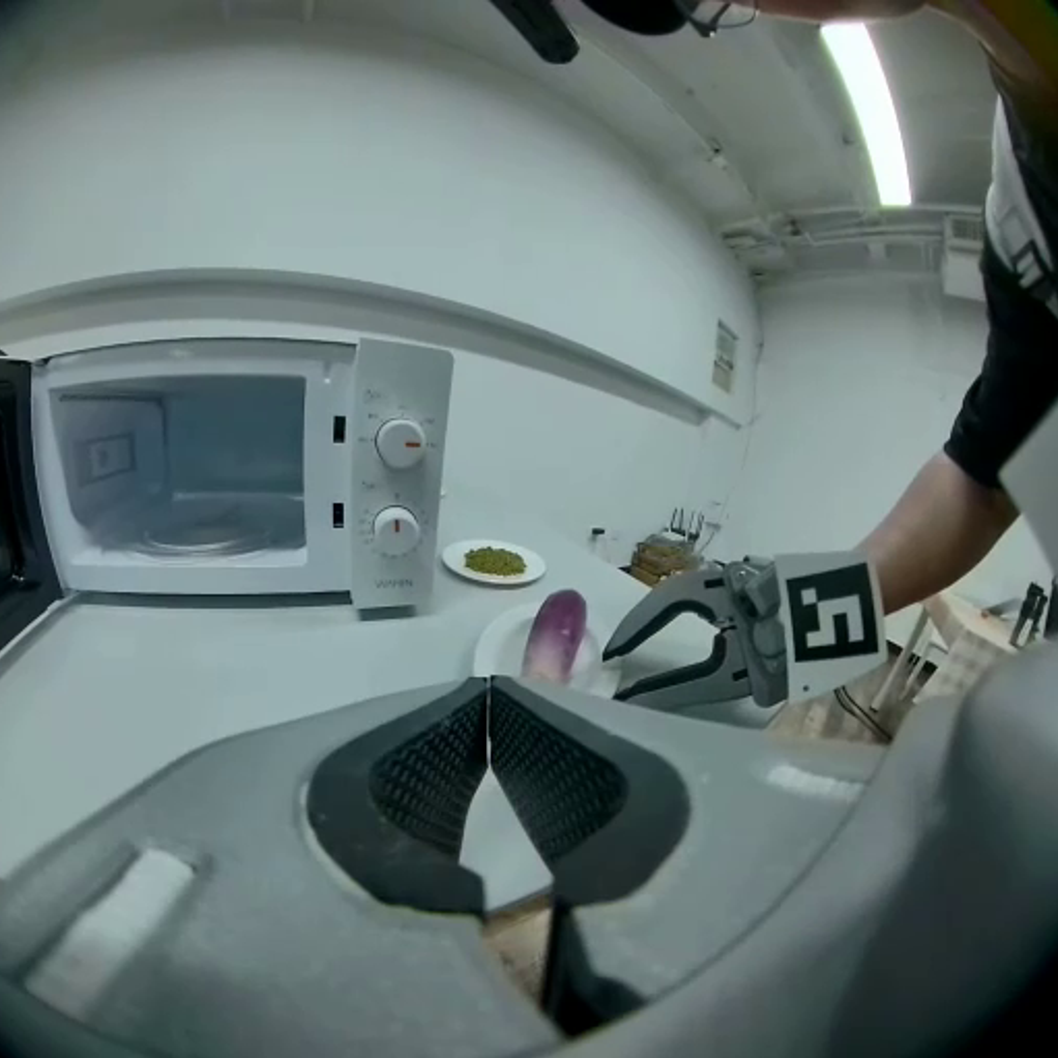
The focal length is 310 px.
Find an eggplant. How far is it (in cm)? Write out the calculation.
Pixel: (562, 620)
Endpoints: (533, 628), (581, 643)
Size in pixels = √((581 - 533)² + (643 - 628)²) = 50 px
Physical size ≈ 4.3 cm
Depth = focal length × physical size / size in pixels = 310 × 4.3 / 50 = 26.7 cm
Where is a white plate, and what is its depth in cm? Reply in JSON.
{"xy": [454, 557], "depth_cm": 45.8}
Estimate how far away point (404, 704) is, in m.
0.081
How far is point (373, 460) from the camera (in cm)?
24.7
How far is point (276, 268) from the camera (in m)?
0.795
